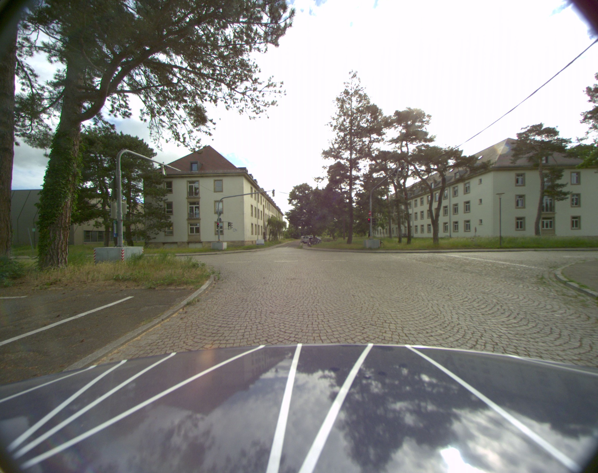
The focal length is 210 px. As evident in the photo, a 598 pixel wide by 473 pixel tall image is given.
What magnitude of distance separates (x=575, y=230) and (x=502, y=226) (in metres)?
11.4

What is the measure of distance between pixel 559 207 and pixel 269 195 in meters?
59.0

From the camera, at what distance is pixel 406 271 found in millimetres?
9737

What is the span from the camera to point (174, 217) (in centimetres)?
3463

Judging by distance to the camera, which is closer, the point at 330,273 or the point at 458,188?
the point at 330,273

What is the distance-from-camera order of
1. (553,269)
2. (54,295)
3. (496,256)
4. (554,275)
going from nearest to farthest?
(54,295)
(554,275)
(553,269)
(496,256)

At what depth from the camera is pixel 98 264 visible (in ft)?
33.9

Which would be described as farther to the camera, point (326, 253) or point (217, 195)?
point (217, 195)

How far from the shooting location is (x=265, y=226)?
5214 cm

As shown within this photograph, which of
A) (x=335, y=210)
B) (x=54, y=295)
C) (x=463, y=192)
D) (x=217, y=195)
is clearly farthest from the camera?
(x=463, y=192)

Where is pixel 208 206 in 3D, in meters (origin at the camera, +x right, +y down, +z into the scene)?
(-15.03, -5.23, 34.49)

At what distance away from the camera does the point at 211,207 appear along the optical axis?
34.5 meters

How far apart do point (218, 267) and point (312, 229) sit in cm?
3283

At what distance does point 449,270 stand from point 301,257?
9.26 metres

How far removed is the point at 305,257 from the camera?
16566 mm

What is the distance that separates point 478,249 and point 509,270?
42.6 ft

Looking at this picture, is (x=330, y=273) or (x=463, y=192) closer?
(x=330, y=273)

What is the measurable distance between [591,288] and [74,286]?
51.6 feet

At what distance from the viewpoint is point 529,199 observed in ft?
109

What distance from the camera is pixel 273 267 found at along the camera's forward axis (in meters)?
11.4

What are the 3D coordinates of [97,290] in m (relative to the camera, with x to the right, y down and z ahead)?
(-5.98, 1.53, 6.21)

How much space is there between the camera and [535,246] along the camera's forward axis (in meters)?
20.6

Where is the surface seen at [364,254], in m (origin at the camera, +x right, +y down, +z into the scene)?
(5.78, 1.39, 18.96)
